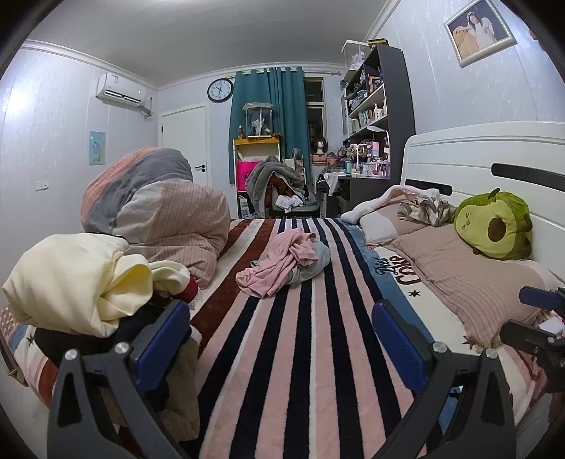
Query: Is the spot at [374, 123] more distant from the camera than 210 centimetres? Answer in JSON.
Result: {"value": false}
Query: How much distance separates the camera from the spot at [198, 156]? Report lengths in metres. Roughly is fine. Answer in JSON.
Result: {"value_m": 2.94}
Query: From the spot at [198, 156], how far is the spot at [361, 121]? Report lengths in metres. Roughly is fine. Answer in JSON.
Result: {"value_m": 2.32}
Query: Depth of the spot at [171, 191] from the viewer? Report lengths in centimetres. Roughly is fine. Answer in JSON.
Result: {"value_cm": 64}
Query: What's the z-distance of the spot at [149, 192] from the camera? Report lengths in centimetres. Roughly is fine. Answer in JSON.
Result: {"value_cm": 60}
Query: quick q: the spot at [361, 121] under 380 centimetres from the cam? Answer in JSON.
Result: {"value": true}
